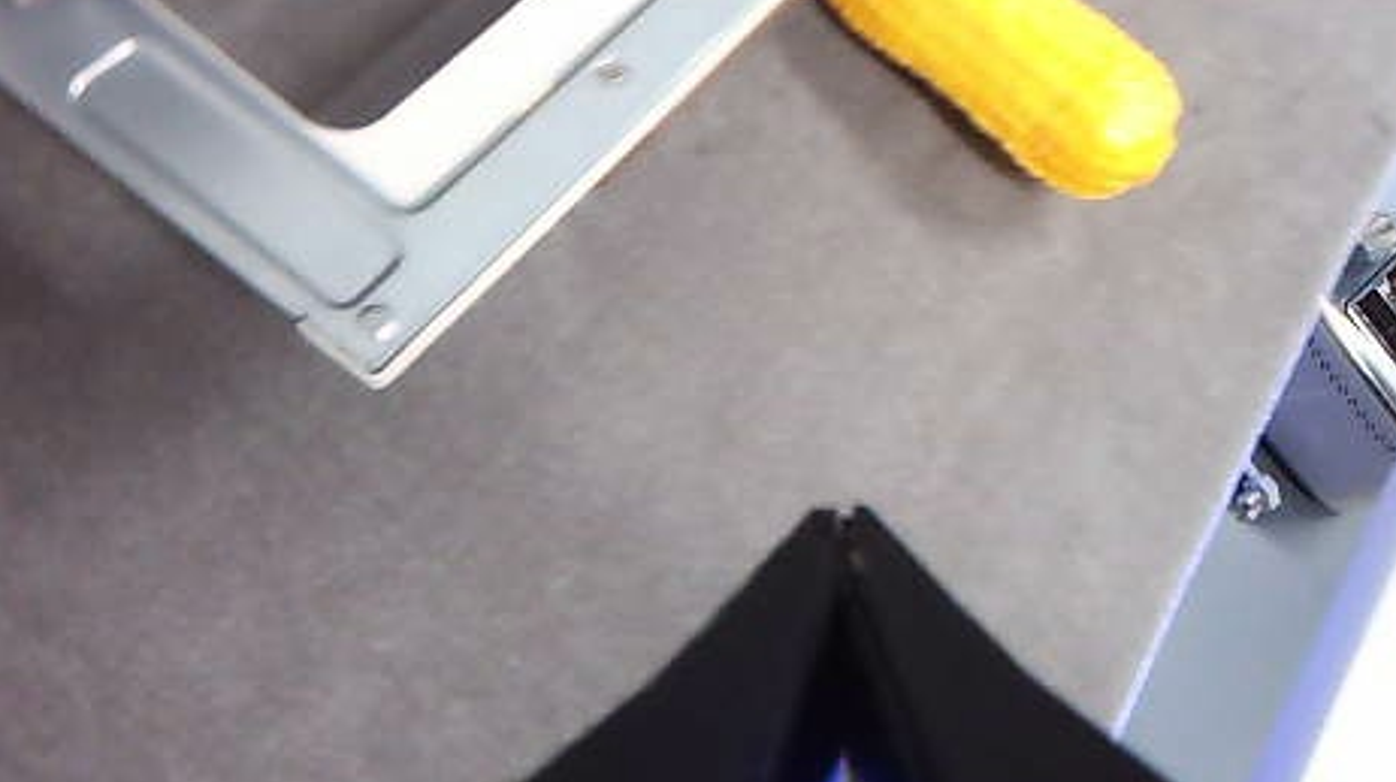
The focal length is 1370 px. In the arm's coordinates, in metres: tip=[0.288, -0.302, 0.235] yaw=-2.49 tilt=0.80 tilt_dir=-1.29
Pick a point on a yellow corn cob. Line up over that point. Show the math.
Yellow corn cob: at (1047, 76)
Going straight down, the gripper lands at: (516, 735)
Gap right in the picture: about 0.123 m
Gap up in the picture: about 0.171 m
Picture right, in the arm's axes = (cos(yaw), sin(yaw)) = (cos(-2.49), sin(-2.49)) = (-0.795, -0.606)
Picture up, in the arm's axes = (-sin(yaw), cos(yaw)) = (0.606, -0.795)
Move = gap right * picture right + gap up * picture up = 0.123 * (-0.795, -0.606) + 0.171 * (0.606, -0.795) = (0.006, -0.210) m
New position = tip + move = (0.288, -0.302) + (0.006, -0.210) = (0.294, -0.512) m
Distance to move = sqrt(0.006^2 + (-0.210)^2) = 0.210 m
Lined up before the move (within 0.02 m)? 0.210 >= 0.02, so no
